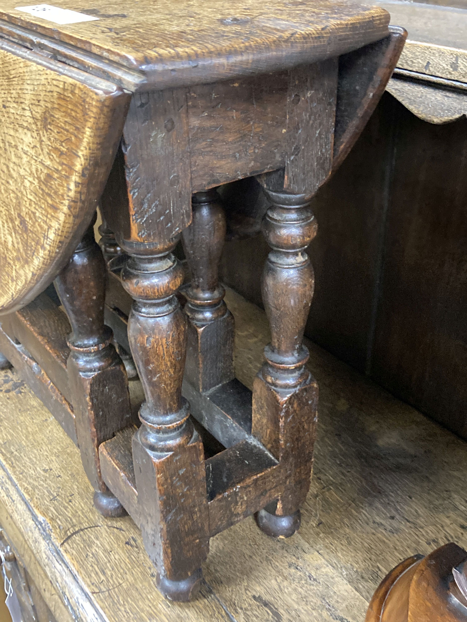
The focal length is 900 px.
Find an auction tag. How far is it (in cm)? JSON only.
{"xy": [56, 14], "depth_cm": 62.1}
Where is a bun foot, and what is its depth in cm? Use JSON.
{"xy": [180, 586], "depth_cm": 75.2}
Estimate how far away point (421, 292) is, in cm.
91.4
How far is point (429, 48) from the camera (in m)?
0.70
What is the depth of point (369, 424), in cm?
95.5
